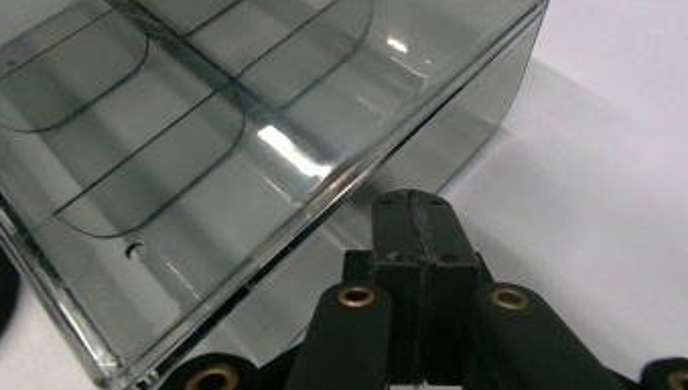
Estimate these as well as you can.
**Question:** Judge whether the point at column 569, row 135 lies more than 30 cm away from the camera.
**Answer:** No

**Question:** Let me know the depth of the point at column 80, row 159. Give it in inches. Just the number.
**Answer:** 6.6

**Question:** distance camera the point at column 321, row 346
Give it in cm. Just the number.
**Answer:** 6.1

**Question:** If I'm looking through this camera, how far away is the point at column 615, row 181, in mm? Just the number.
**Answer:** 130

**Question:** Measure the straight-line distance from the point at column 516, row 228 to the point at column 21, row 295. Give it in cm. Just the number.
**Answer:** 14.9

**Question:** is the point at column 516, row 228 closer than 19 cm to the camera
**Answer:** Yes

